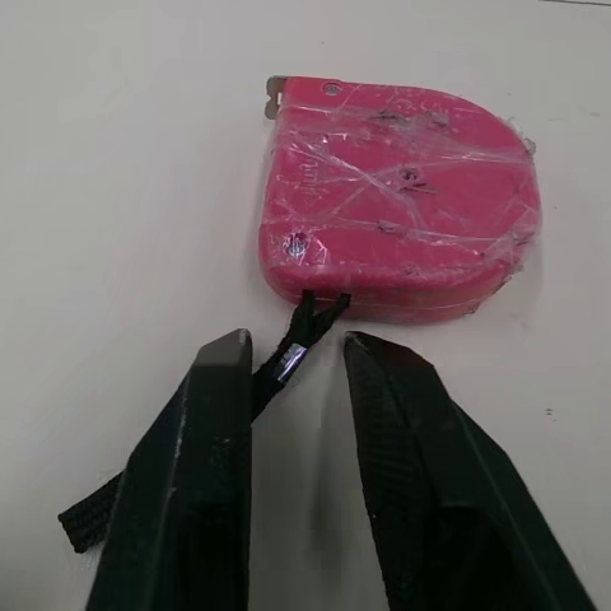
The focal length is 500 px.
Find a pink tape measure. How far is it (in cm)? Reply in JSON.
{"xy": [401, 196], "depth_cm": 10.2}
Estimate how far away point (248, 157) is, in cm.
13.0
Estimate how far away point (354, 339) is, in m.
0.10
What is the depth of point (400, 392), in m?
0.07
